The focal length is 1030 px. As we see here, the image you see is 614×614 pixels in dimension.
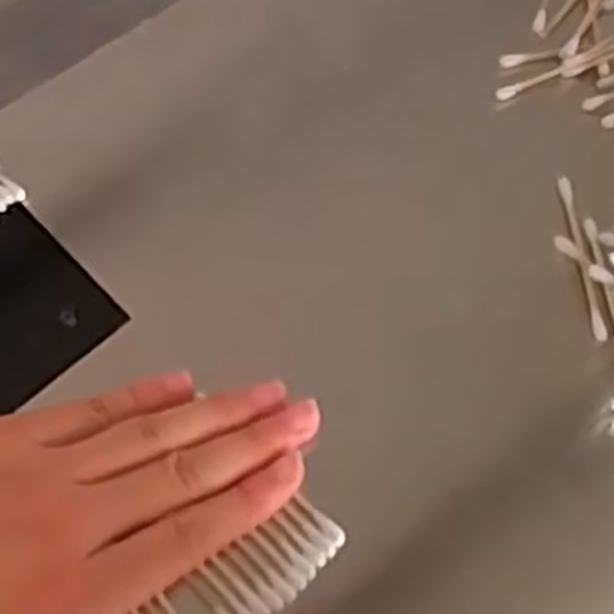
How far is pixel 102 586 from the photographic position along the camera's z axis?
318 mm

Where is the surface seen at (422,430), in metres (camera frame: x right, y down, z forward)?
(0.209, 0.223, 1.900)

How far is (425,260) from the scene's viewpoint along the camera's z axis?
186.7 centimetres

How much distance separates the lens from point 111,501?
13.04 inches

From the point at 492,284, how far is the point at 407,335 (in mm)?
188

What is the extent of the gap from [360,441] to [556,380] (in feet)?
1.249

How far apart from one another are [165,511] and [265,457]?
0.038 metres

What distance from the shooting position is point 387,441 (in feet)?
6.291

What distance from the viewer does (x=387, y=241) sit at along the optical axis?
1.873m

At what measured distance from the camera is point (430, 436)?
1902mm

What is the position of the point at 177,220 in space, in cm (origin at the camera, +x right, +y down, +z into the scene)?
(-24.8, -16.7, 194.7)

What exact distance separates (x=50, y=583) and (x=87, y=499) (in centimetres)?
2.8

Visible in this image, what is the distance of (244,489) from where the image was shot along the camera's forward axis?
342 mm

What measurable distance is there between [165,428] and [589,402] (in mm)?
1443

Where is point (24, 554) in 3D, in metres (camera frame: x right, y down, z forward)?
(-0.083, 0.073, 0.309)

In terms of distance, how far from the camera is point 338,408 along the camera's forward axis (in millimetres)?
1917

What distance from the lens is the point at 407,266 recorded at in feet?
6.122
